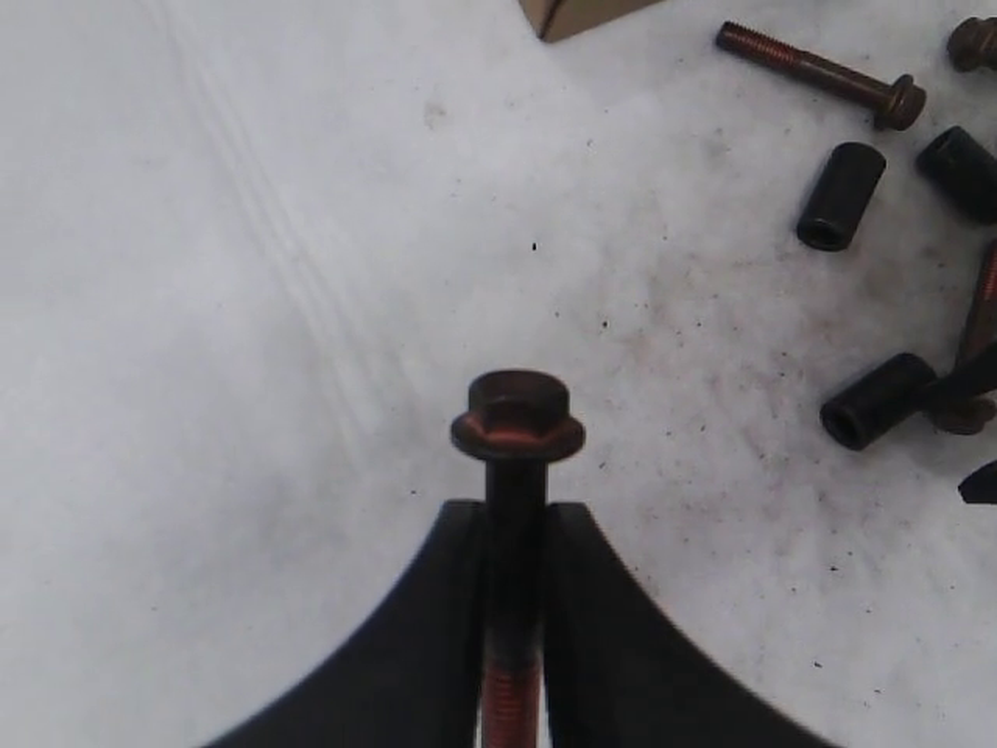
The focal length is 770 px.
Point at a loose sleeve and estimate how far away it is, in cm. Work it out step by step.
Position in the image: (841, 195)
Edge pixels: (815, 248), (866, 145)
Span in the image = √((866 − 815)² + (248 − 145)²) = 115 px
Actual span ≈ 3.7 cm
Depth = focal length × actual span / span in the image = 770 × 3.7 / 115 = 24.8 cm
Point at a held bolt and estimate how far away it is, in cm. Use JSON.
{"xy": [516, 423], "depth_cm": 10.1}
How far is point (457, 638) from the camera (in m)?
0.08
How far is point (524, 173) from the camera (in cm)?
25.2
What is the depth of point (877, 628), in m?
0.24
